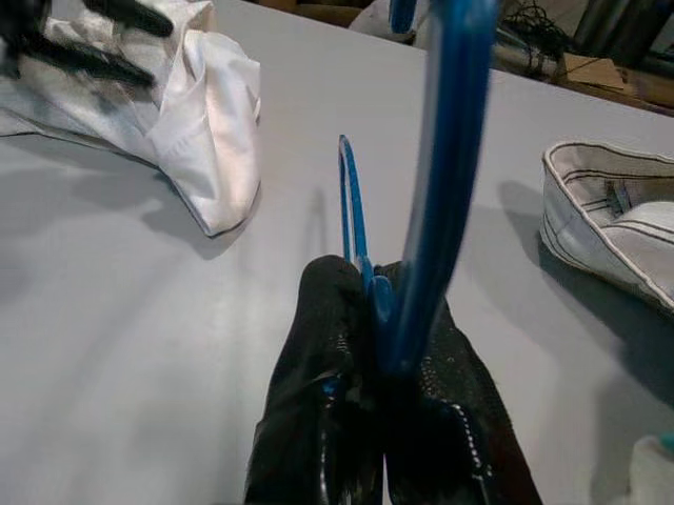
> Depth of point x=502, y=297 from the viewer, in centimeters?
27.2 centimeters, roughly.
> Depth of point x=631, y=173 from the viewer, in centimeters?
30.0 centimeters, roughly.
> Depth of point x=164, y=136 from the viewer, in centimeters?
26.4 centimeters, roughly.
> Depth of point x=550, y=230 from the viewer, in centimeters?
29.5 centimeters, roughly.
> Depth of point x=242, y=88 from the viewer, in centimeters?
30.3 centimeters, roughly.
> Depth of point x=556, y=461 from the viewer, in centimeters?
19.7 centimeters, roughly.
